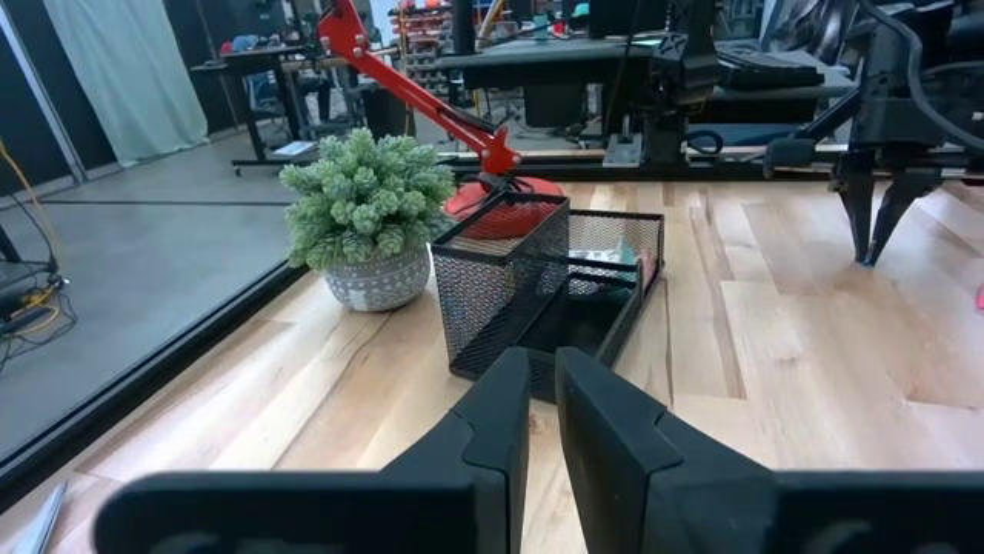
### Is 53cm more than the distance from the fingertips to the organizer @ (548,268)?
yes

